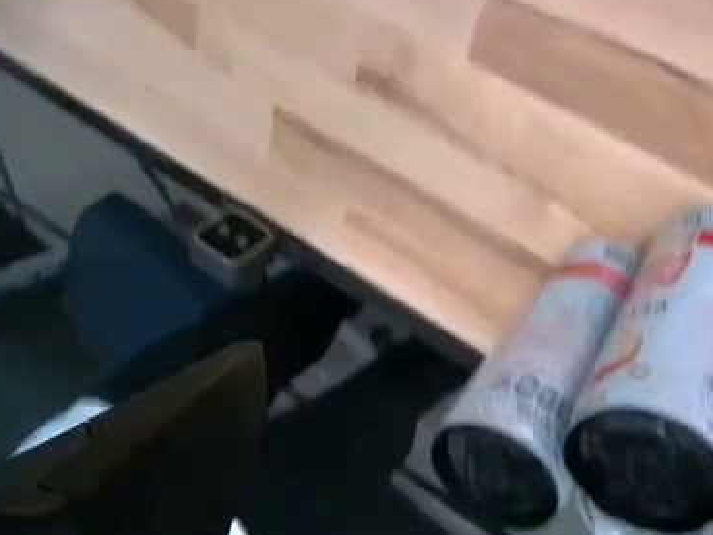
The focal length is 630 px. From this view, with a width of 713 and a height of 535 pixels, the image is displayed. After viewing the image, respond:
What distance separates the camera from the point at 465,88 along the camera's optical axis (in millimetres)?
339

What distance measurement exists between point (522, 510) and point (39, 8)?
52.1 cm

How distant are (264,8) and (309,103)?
62mm

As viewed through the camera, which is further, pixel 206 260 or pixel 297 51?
pixel 206 260

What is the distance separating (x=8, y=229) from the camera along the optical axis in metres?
2.900

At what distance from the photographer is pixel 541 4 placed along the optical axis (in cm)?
29.2

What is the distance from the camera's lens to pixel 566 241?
1.139ft

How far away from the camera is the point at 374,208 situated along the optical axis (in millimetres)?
423

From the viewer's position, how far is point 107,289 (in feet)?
4.645

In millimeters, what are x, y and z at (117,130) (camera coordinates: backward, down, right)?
(-554, -114, -196)

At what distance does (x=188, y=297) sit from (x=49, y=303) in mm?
587

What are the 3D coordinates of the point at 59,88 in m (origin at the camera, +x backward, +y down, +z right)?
(-0.573, -0.153, -0.250)

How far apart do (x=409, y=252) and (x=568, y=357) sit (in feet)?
0.608

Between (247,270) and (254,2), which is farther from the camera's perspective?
(247,270)

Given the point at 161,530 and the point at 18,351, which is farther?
the point at 18,351

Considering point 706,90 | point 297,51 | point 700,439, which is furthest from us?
point 297,51

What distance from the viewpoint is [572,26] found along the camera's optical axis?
288 millimetres

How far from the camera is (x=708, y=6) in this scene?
24.9 centimetres

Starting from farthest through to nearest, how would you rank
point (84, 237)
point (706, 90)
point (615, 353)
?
1. point (84, 237)
2. point (706, 90)
3. point (615, 353)

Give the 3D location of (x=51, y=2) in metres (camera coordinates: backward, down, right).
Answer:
(-0.518, -0.204, -0.232)

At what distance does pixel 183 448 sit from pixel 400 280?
1.196ft

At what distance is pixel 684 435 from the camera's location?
0.179 metres

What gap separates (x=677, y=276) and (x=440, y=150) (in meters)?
0.169
